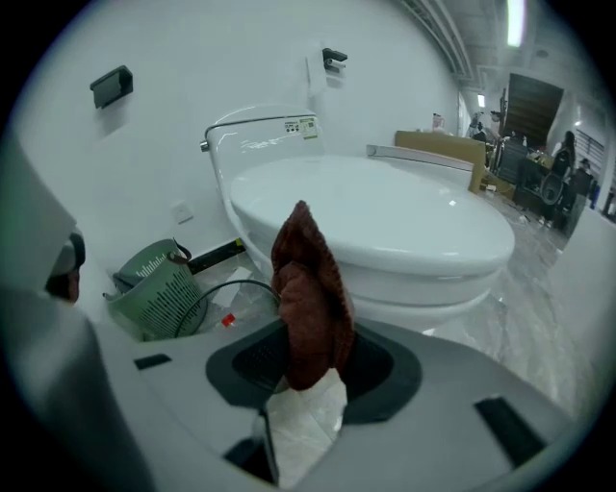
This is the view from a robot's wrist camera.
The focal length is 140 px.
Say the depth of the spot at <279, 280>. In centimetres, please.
I'd say 9.9 centimetres.
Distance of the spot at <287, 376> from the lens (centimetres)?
I'd estimate 9.3 centimetres.
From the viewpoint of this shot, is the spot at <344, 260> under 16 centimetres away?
yes
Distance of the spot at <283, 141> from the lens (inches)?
The depth is 16.0 inches.
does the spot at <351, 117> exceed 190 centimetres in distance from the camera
no
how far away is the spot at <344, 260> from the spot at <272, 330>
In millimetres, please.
Estimated: 61 millimetres.
